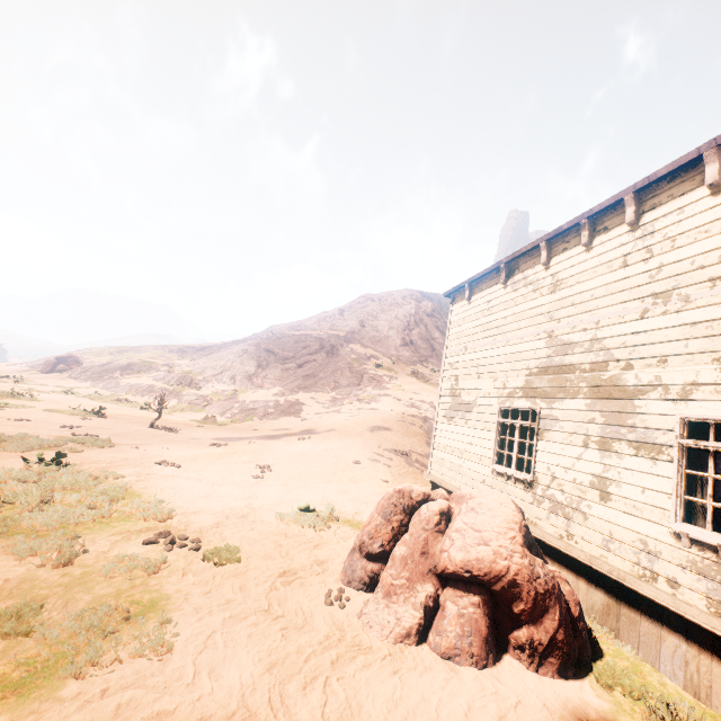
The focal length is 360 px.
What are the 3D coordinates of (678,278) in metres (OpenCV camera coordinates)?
(4.68, -1.20, 5.30)

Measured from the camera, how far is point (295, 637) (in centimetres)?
424

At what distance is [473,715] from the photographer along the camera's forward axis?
11.6 ft

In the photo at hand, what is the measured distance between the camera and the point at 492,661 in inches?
171

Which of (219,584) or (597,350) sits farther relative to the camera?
(597,350)

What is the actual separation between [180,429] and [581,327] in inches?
743

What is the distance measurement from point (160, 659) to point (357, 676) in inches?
78.0

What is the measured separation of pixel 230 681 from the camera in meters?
3.45

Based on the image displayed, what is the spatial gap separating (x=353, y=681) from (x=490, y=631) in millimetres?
1897

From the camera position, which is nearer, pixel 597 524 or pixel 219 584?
pixel 219 584

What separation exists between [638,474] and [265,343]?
129ft

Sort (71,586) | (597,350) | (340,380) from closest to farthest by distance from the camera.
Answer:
(71,586), (597,350), (340,380)

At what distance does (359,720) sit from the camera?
3270 mm

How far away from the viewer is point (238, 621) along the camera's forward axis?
4.38 meters

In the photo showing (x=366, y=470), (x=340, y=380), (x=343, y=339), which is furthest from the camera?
(x=343, y=339)

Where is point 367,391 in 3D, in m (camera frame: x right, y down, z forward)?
(0.59, 2.49, 28.97)

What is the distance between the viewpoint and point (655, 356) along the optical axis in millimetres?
5410

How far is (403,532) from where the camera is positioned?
228 inches

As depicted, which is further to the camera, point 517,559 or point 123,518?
point 123,518

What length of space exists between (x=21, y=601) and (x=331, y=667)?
358cm

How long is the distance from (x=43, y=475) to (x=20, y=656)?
18.6 ft

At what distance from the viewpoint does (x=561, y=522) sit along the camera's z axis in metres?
6.46

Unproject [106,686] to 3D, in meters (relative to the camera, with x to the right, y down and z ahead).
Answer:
(-2.24, 2.88, 3.18)
